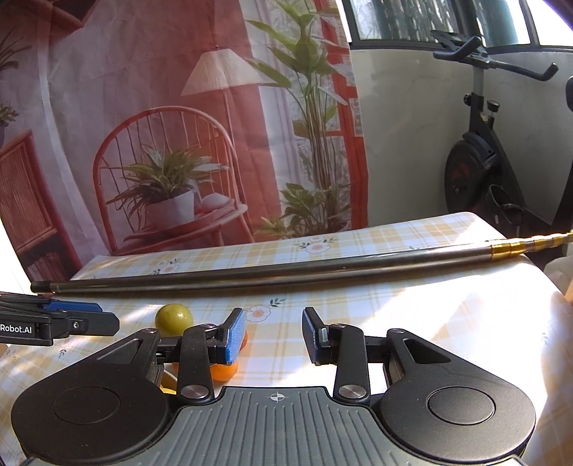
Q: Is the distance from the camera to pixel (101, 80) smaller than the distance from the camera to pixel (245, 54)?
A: Yep
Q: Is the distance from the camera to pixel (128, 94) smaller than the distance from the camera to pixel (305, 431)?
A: Nope
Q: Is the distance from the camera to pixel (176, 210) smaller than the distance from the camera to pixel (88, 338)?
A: Nope
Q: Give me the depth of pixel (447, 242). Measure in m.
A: 0.363 m
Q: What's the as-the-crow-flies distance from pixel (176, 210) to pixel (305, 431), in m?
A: 0.730 m
